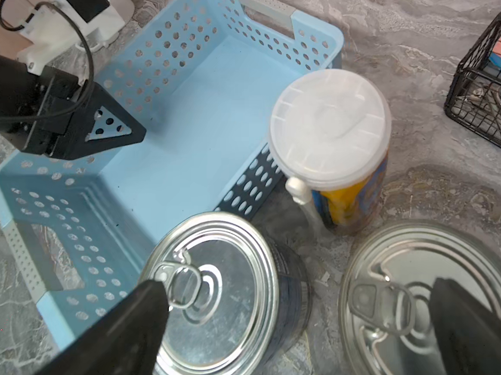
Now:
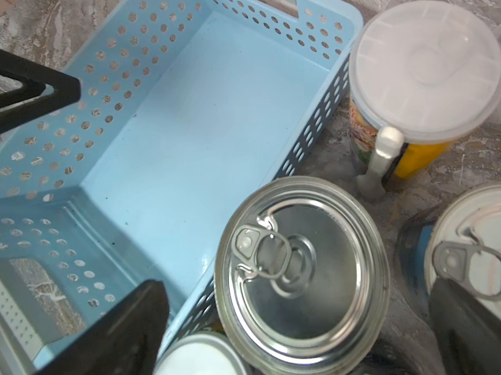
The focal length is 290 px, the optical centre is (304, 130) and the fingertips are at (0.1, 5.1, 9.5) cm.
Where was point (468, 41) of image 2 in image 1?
[363, 100]
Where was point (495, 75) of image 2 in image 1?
[379, 129]
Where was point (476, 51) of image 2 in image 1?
[367, 109]
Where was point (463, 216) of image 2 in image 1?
[375, 254]
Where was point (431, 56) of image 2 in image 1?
[332, 114]
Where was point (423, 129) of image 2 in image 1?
[320, 178]
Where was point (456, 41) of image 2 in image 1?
[353, 101]
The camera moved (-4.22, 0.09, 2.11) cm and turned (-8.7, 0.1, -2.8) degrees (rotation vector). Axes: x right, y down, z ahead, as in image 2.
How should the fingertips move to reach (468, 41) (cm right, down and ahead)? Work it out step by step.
In image 1: (363, 100)
Lens distortion: small
Corrected for the turn = (363, 100) rotated by (8.7, -0.1, 2.8) degrees = (367, 57)
Parallax in x = 367 − 468 = -101 px
Pixels from centre = 367 − 304 = 63 px
Depth = (focal length × move right − pixels from centre × move ahead) ÷ parallax = (290 × (-4.22) − 63 × 2.11) ÷ (-101) = (-1223.8 − 132.93) ÷ (-101) = -1356.73 ÷ (-101) = 13.4 cm
Right of the camera ≈ 7.6 cm
Down from the camera ≈ -3.9 cm
Offset = (right, down, depth) − fingertips = (7.6, -3.9, 13.4) − (0.1, 5.1, 9.5) = (7.5, -9.0, 3.9) cm
Between the fingers? no
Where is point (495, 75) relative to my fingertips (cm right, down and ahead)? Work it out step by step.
In image 1: (379, 129)
Lens distortion: small
Corrected for the turn = (379, 129) rotated by (8.7, -0.1, 2.8) degrees = (380, 88)
Parallax in x = 380 − 495 = -115 px
Pixels from centre = 380 − 304 = 76 px
Depth = (focal length × move right − pixels from centre × move ahead) ÷ parallax = (290 × (-4.22) − 76 × 2.11) ÷ (-115) = (-1223.8 − 160.36) ÷ (-115) = -1384.16 ÷ (-115) = 12.0 cm
Right of the camera ≈ 8.0 cm
Down from the camera ≈ -2.1 cm
Offset = (right, down, depth) − fingertips = (8.0, -2.1, 12.0) − (0.1, 5.1, 9.5) = (7.9, -7.2, 2.5) cm
Between the fingers? no
